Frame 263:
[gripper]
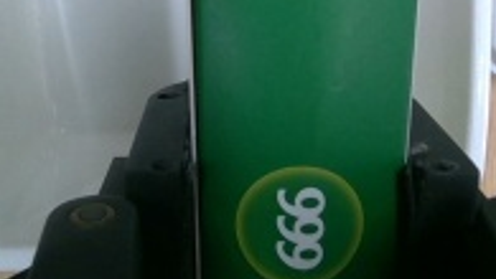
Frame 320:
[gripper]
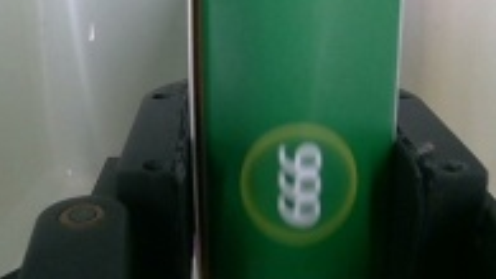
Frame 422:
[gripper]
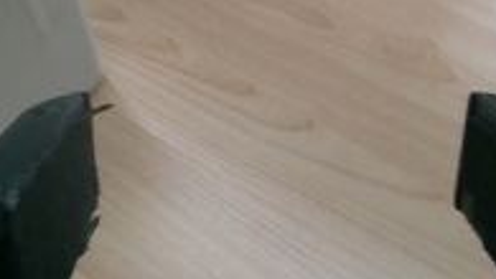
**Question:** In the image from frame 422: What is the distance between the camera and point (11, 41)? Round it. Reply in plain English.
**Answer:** Its depth is about 7 in.

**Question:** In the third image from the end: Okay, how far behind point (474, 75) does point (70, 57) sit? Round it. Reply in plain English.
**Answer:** Around 4 in, I think.

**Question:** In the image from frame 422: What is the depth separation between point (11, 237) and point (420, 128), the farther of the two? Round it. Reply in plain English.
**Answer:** Depth difference is 8 in.

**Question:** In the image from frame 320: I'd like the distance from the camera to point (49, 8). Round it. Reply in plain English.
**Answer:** It's roughly 8 in from the lens.

